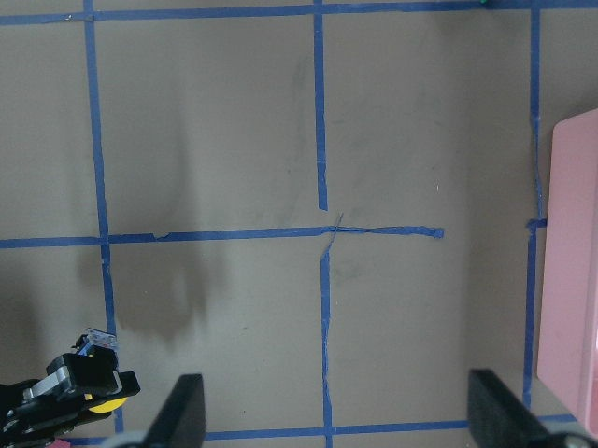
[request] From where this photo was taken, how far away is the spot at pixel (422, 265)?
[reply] I'd estimate 49.0 centimeters.
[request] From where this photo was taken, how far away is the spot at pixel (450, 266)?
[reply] I'd estimate 49.0 centimeters.
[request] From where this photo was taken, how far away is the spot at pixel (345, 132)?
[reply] I'd estimate 47.4 centimeters.
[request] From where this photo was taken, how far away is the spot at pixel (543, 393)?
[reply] I'd estimate 50.7 centimeters.
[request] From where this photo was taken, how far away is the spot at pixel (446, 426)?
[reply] I'd estimate 50.8 centimeters.
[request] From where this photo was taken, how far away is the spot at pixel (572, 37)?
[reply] I'd estimate 46.9 centimeters.
